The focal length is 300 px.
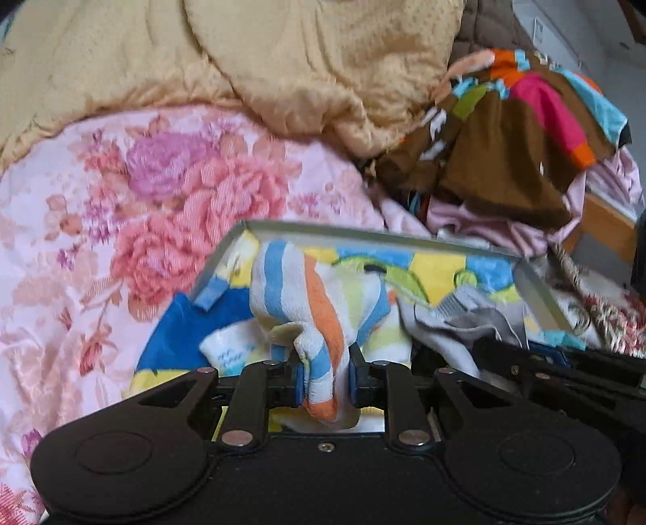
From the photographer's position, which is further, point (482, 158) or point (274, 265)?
point (482, 158)

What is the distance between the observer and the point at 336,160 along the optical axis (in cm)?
46.3

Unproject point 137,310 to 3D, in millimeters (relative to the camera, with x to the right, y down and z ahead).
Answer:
(-168, 28, 230)

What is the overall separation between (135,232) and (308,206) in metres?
0.226

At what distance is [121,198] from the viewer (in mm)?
297

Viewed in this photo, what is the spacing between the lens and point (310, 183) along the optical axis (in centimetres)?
42.2

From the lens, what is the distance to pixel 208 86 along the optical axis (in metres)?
0.382

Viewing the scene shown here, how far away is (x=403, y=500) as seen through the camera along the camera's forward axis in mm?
43

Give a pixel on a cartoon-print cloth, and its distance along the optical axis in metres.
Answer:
[438,271], 0.322 metres

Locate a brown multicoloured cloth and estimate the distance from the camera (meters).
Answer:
(513, 145), 0.321 meters

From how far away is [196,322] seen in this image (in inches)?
8.22

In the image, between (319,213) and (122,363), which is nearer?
(122,363)

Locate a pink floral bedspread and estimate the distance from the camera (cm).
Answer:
(101, 226), 27.4 cm

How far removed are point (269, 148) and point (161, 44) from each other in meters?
0.328

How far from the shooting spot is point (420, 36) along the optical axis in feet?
1.343

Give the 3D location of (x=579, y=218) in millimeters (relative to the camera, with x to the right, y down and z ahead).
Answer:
(384, -93, 334)

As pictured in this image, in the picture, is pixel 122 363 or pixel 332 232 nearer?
pixel 122 363

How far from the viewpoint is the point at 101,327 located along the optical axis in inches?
7.79

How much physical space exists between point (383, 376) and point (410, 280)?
22.6cm

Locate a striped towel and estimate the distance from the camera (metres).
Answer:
(299, 291), 0.140 metres

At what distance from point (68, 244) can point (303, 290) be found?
0.302 meters

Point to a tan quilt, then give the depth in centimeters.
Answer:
(242, 61), 40.5 centimeters

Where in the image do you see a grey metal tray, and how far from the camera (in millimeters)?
[363,232], 333 millimeters
